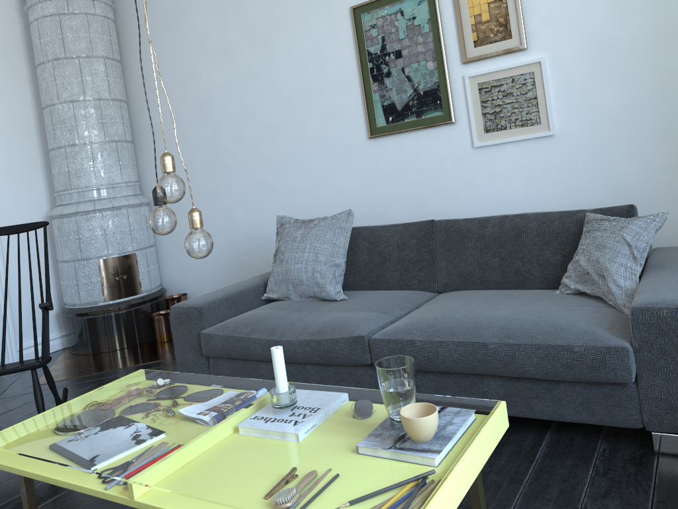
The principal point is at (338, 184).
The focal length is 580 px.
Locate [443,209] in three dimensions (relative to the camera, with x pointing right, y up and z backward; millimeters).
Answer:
(605, -144, -3384)

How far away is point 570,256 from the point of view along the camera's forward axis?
2.61m

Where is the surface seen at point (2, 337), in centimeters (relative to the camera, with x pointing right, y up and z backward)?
(-171, -78, -297)

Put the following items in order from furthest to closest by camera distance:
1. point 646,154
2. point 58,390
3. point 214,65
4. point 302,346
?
point 214,65 > point 58,390 > point 646,154 > point 302,346

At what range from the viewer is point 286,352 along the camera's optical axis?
2.56m

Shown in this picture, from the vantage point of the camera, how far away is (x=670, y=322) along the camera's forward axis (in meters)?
1.79

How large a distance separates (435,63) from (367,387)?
1836mm

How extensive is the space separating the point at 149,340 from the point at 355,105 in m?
2.33

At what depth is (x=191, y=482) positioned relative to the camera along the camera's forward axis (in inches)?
363

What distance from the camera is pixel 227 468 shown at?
9586mm

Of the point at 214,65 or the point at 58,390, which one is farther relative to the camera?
the point at 214,65

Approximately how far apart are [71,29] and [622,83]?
365cm

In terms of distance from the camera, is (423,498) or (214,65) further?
(423,498)

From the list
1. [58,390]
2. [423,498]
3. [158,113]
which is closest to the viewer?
[58,390]

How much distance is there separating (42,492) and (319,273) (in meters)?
1.48

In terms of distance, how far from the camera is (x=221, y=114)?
4221 mm

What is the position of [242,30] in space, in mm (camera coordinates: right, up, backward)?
(-674, 1069, -4049)

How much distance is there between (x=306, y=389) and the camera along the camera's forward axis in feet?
36.6

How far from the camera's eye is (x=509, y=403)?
2083 mm

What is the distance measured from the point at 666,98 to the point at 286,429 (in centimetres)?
918

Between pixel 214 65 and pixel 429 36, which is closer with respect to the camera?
pixel 429 36

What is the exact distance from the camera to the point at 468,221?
2.94 m

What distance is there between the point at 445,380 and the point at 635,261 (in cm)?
85
